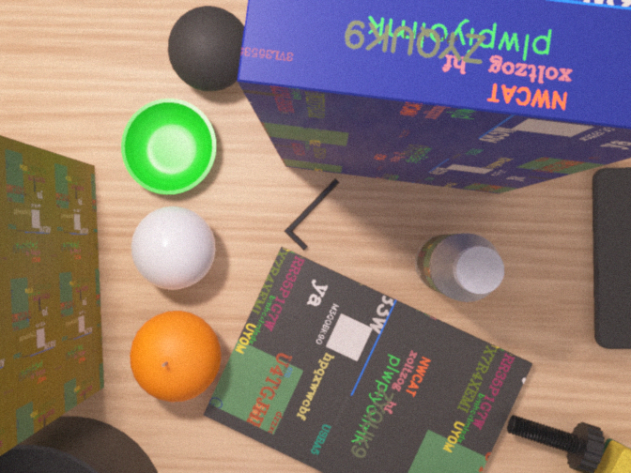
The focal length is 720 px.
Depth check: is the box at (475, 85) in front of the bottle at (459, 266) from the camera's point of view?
yes

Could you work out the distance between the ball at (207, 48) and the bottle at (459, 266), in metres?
0.25 m

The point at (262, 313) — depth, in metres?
0.59 m

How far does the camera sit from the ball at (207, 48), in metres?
0.54 m

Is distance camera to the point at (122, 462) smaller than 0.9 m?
yes

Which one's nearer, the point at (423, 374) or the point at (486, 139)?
the point at (486, 139)

